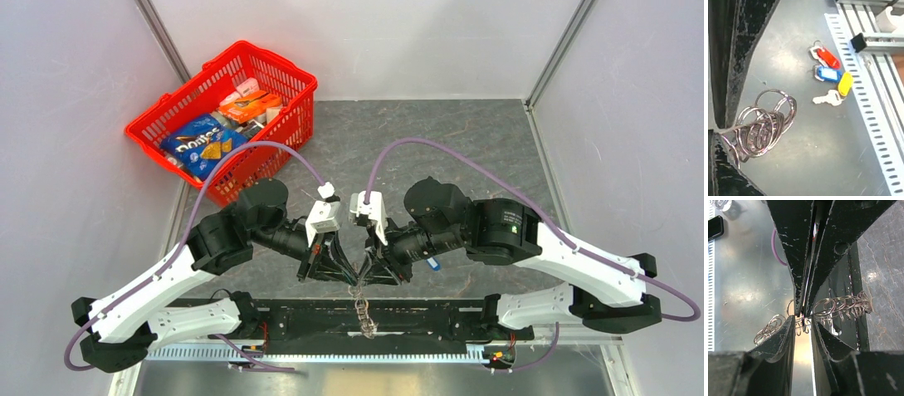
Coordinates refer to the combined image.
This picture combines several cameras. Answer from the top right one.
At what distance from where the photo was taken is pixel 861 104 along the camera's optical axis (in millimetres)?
693

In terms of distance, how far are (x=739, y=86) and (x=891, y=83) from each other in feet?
2.161

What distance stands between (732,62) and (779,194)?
444 millimetres

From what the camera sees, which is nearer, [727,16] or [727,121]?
[727,16]

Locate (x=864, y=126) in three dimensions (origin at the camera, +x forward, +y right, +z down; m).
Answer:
(0.677, 0.089, 0.046)

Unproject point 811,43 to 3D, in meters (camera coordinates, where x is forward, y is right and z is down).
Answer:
(0.686, 0.007, -0.092)

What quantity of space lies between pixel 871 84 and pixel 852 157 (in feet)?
0.500

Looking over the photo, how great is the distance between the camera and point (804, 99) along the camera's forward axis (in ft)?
2.056

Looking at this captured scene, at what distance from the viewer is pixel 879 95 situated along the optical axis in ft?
2.388

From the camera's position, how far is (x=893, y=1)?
83.2 centimetres

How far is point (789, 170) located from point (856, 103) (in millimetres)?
188

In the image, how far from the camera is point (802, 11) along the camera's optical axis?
0.709m

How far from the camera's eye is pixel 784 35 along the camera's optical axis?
2.158ft

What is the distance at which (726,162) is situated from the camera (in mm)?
107

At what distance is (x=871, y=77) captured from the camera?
73.7cm

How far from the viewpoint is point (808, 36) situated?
689mm

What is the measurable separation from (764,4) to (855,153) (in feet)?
1.831

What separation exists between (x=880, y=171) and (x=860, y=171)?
0.042 meters

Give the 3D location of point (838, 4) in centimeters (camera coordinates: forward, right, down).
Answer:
(77.1, 5.6, -17.6)
